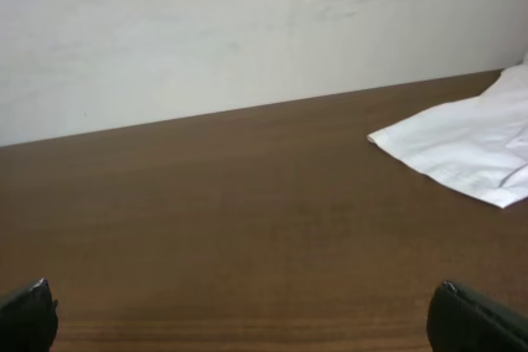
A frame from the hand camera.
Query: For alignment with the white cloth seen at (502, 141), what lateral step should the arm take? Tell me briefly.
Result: Around 26.8 cm right.
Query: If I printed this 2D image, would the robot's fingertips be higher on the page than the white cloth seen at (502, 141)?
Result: No.
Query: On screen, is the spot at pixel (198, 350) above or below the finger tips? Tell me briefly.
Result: In the picture, the spot at pixel (198, 350) is below the finger tips.
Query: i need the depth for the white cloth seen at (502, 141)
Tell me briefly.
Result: 41.4 cm or so.
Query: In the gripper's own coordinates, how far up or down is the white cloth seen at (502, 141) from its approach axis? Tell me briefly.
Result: Move 9.2 cm down.
